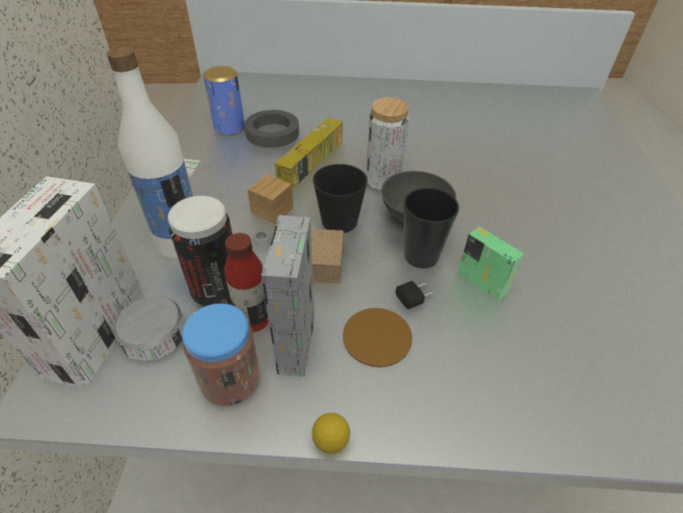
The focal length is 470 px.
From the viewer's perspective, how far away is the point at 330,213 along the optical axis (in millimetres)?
745

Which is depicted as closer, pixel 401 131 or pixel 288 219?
pixel 288 219

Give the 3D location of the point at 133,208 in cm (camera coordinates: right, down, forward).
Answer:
(-36.1, -8.2, 81.8)

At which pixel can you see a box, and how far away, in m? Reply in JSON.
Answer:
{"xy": [489, 262], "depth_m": 0.659}

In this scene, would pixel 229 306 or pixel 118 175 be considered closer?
pixel 229 306

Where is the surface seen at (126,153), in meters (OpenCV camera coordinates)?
(-0.276, -0.133, 0.607)

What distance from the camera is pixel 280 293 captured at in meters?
0.478

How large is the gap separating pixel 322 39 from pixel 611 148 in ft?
2.284

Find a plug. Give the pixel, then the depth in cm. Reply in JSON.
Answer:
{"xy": [411, 294], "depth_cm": 66.2}

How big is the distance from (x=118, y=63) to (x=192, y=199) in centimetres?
17.4

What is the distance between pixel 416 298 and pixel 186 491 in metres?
1.081

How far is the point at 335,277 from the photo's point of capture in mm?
692

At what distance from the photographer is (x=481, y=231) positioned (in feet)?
2.190

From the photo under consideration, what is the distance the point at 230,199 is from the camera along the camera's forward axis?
83.9 centimetres

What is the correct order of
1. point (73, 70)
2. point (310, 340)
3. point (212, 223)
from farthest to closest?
point (73, 70) → point (310, 340) → point (212, 223)

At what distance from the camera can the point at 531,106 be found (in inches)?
43.39

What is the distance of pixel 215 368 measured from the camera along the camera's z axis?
0.498m

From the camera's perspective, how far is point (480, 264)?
2.212 feet

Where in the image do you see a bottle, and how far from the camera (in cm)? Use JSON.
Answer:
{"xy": [246, 280], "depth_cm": 56.6}

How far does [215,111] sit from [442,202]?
1.711 ft
